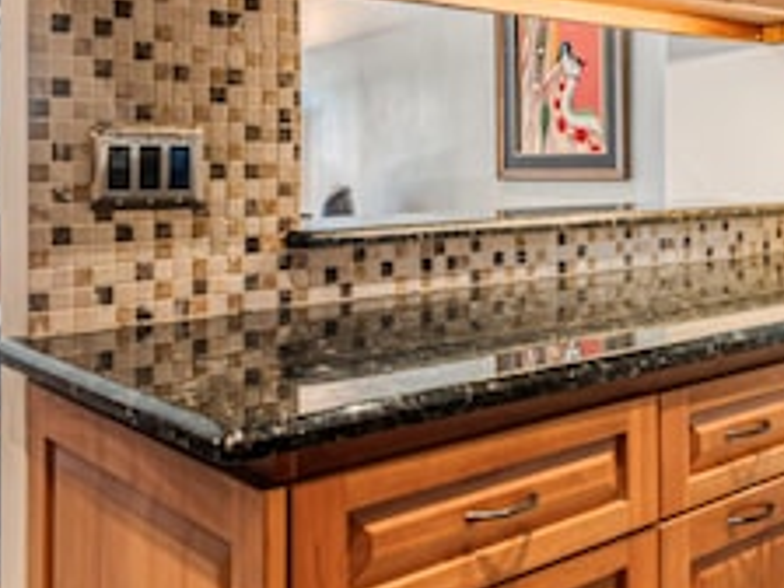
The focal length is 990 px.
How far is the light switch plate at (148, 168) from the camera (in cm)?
149.0
